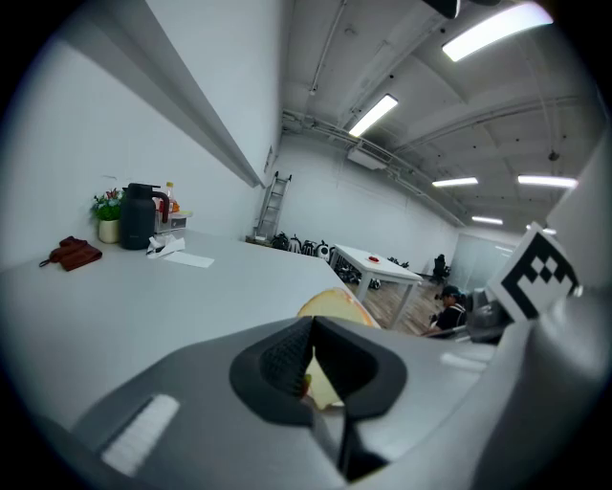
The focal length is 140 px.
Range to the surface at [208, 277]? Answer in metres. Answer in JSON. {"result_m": 0.335}
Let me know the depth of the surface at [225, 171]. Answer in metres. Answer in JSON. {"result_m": 1.224}
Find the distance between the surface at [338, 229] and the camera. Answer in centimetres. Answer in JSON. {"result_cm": 353.6}
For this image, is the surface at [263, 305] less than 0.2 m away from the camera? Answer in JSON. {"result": false}
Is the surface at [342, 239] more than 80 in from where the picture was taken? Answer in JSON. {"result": true}
